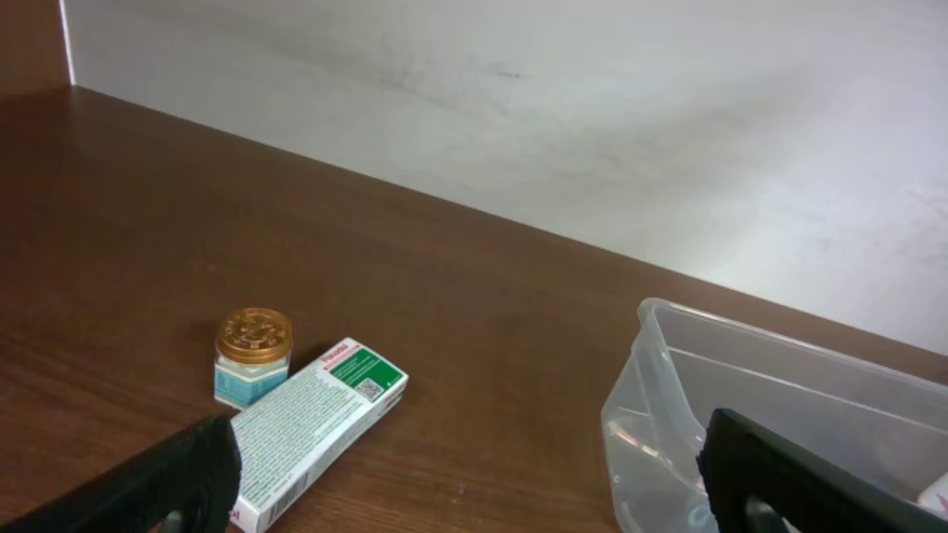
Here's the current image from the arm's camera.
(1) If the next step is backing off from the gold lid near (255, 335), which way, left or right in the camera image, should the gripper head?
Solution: right
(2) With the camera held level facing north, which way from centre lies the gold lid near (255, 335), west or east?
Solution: west
